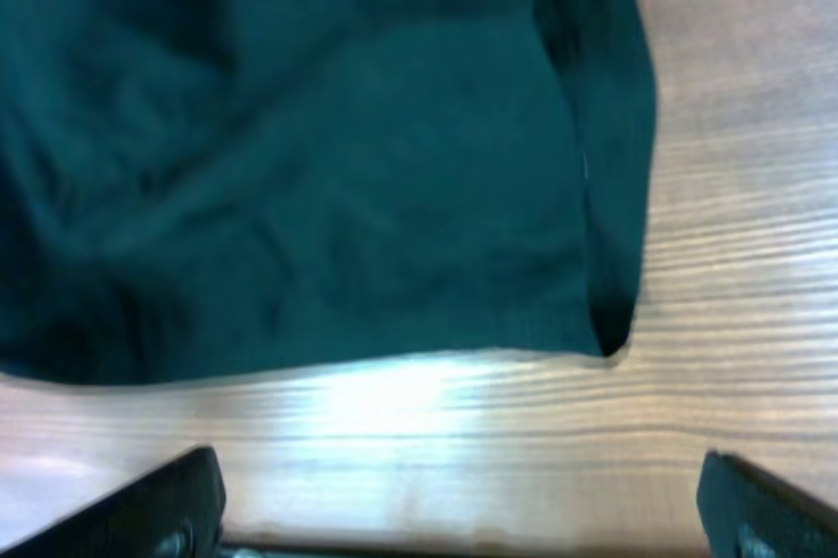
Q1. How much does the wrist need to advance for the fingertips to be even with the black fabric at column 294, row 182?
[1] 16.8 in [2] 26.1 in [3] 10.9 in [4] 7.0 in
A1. 4

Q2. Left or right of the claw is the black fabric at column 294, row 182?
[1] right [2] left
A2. 2

